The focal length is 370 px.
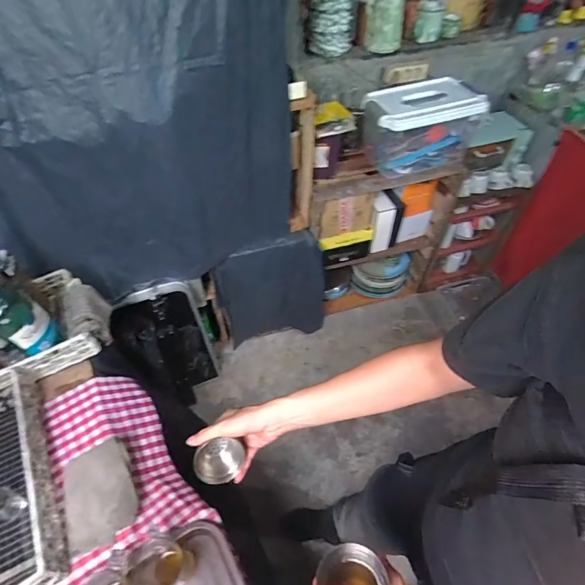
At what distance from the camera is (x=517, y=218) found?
60.16 inches

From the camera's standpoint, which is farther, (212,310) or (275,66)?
(212,310)

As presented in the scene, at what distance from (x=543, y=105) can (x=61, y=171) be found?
1.566m

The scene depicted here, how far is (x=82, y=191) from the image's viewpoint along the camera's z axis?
92.4cm

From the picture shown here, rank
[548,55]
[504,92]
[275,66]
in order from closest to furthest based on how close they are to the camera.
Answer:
[275,66]
[548,55]
[504,92]

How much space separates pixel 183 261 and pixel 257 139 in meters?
0.437

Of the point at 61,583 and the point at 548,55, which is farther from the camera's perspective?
the point at 548,55

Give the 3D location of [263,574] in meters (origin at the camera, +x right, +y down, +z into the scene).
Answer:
(-0.090, 0.869, 1.134)

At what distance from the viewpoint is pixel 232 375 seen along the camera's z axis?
1559 mm

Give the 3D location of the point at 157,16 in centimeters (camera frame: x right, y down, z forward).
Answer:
(-27.0, -55.2, 73.5)

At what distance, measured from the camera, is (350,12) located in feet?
3.652

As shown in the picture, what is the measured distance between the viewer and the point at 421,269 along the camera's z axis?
5.535ft

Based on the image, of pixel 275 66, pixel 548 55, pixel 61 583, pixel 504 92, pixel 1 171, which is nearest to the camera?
pixel 61 583

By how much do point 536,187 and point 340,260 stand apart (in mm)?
805

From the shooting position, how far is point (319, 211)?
4.054 ft

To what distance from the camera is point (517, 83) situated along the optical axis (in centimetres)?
137.6

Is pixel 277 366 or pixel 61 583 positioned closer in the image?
pixel 61 583

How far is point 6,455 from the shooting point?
72.1 cm

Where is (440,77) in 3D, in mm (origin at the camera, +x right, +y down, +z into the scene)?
(508, -737, 1260)

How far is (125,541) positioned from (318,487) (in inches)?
32.67

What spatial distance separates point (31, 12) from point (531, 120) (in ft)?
4.958

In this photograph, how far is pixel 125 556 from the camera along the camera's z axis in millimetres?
629

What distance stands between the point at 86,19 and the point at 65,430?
0.812 metres
